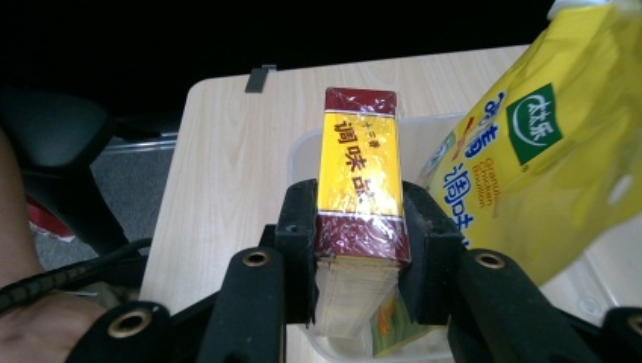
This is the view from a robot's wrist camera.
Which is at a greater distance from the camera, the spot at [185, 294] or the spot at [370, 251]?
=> The spot at [185, 294]
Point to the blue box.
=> No blue box in this image
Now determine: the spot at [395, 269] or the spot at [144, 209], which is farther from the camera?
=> The spot at [144, 209]
